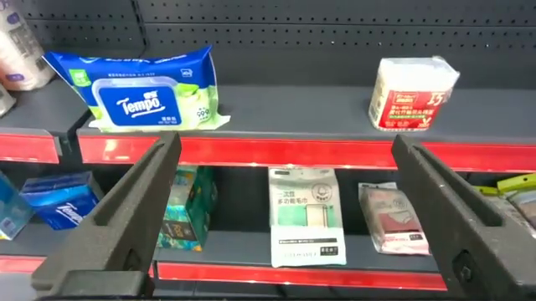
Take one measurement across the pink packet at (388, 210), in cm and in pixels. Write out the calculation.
Actual size ≈ 19.9 cm
Endpoints: (380, 184), (403, 253)
Size in pixels = sqrt((403 - 380)^2 + (253 - 184)^2) = 73 px
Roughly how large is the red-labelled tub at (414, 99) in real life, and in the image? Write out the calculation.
Actual size ≈ 9.7 cm
Endpoints: (414, 58), (414, 130)
Size in pixels = 130 - 58 = 72 px
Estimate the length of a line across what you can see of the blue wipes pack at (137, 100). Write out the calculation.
Actual size ≈ 9.1 cm
Endpoints: (136, 58), (138, 129)
Size in pixels = sqrt((138 - 136)^2 + (129 - 58)^2) = 71 px
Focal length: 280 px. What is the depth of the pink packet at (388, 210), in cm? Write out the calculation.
Distance = focal length * actual size / size in pixels = 280 * 19.9 / 73 = 76.3 cm
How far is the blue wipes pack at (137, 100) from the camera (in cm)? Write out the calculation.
Distance = focal length * actual size / size in pixels = 280 * 9.1 / 71 = 35.9 cm
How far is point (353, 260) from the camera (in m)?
0.66
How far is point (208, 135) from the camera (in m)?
0.38
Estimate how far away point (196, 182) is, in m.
0.60
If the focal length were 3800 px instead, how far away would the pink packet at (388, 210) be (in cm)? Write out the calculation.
Distance = focal length * actual size / size in pixels = 3800 * 19.9 / 73 = 1035.9 cm
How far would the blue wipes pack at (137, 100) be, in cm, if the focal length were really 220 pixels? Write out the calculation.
Distance = focal length * actual size / size in pixels = 220 * 9.1 / 71 = 28.2 cm
